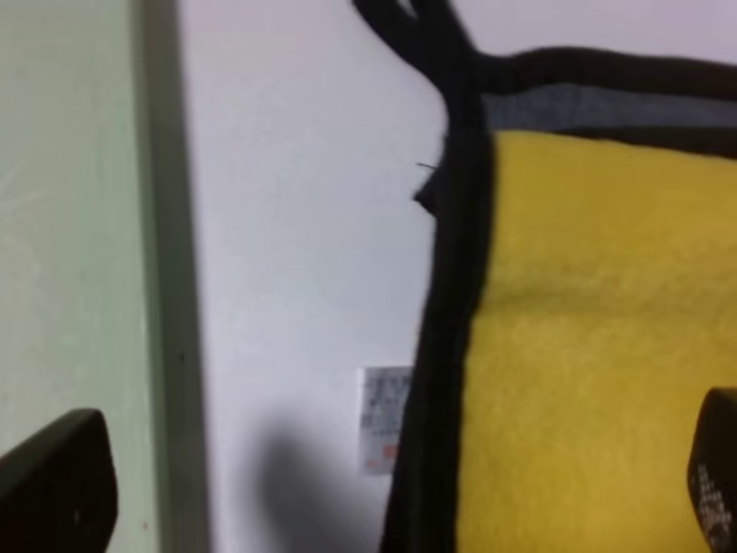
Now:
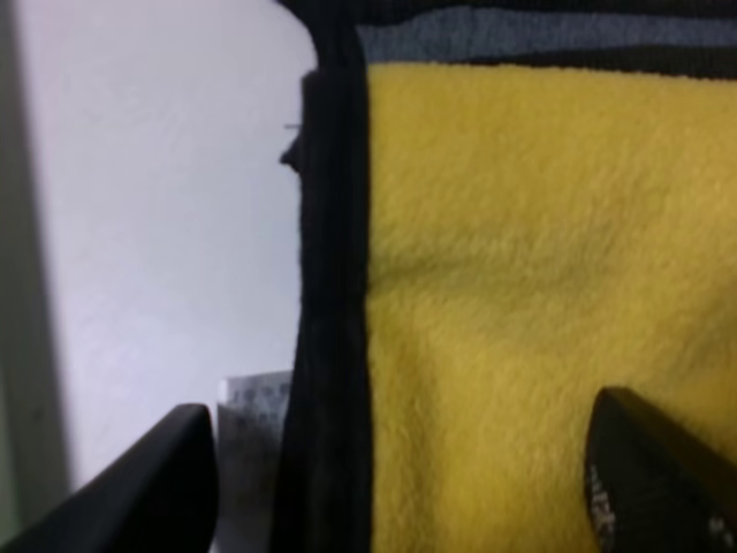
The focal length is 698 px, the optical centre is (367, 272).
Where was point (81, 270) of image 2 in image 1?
[216, 270]
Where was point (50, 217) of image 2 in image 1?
[198, 228]
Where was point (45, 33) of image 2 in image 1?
[207, 93]
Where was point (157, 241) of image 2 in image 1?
[274, 253]
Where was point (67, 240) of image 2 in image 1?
[208, 246]
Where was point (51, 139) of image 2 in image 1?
[204, 172]
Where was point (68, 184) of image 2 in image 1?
[213, 206]
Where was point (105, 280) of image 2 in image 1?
[233, 279]
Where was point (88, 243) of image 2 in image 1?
[223, 250]
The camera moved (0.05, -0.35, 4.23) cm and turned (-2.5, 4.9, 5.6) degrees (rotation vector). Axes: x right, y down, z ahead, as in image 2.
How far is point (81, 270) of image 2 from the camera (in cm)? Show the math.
In image 1: (216, 270)
Lens distortion: small
Without the rotation = (216, 270) rotated by (2.5, -4.9, -5.6) degrees = (151, 257)
Shift in x = 151 - 81 = 70 px
Pixels from centre = 151 - 367 = -216 px
Depth = (focal length * move right - pixels from centre * move ahead) / shift = (698 * 0.05 - (-216) * 4.23) / 70 = (34.9 - (-913.68)) / 70 = 948.58 / 70 = 13.6 cm
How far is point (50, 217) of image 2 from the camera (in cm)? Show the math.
In image 1: (198, 228)
Lens distortion: small
Without the rotation = (198, 228) rotated by (2.5, -4.9, -5.6) degrees = (128, 216)
Shift in x = 128 - 50 = 78 px
Pixels from centre = 128 - 367 = -239 px
Depth = (focal length * move right - pixels from centre * move ahead) / shift = (698 * 0.05 - (-239) * 4.23) / 78 = (34.9 - (-1010.97)) / 78 = 1045.87 / 78 = 13.4 cm
